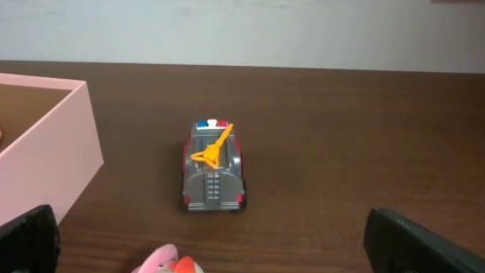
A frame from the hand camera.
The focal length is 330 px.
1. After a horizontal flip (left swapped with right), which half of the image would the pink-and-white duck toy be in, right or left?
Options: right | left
right
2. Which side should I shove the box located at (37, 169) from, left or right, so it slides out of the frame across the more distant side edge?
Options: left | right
left
